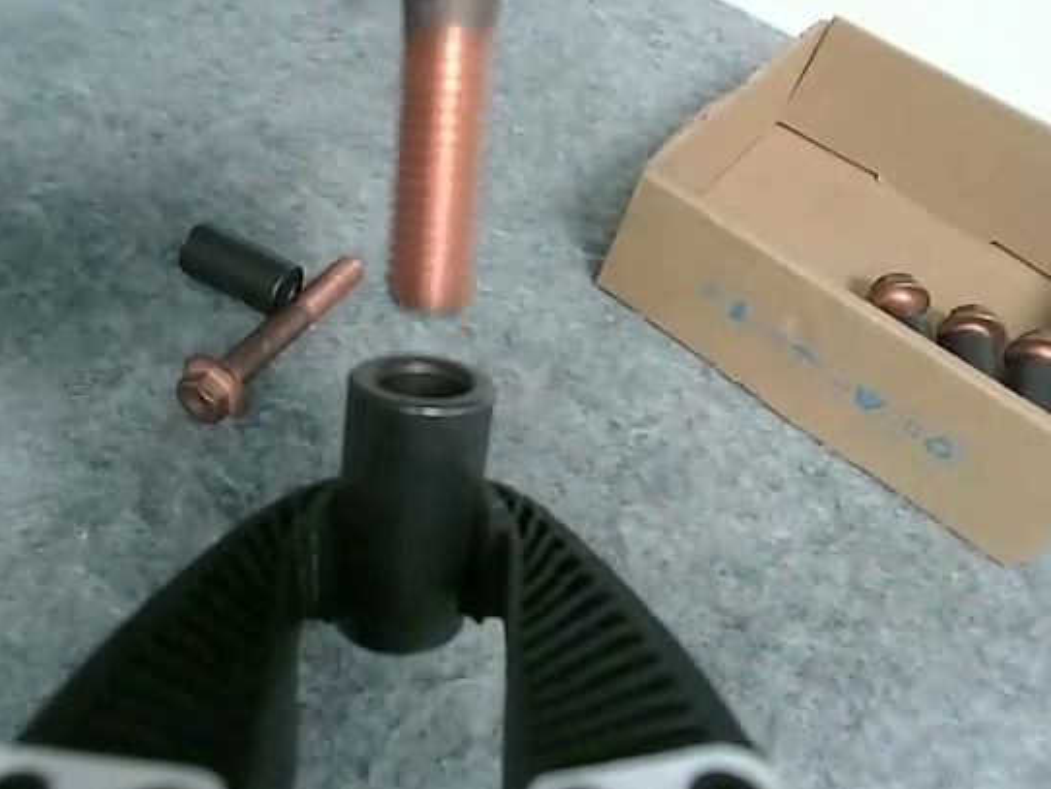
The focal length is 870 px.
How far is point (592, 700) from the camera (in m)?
0.09
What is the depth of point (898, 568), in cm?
24.8
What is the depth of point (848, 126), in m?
0.36
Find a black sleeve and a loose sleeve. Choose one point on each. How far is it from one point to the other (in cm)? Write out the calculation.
Black sleeve: at (415, 483), depth ≈ 10.9 cm
Loose sleeve: at (241, 266), depth ≈ 26.2 cm
Offset across the image ≈ 7.1 cm
Depth offset = 26.2 - 10.9 = 15.3 cm
Distance = √(offset across the image² + depth offset²) = √(7.1² + 15.3²) = 16.9 cm
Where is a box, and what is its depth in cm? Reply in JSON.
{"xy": [780, 359], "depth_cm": 26.7}
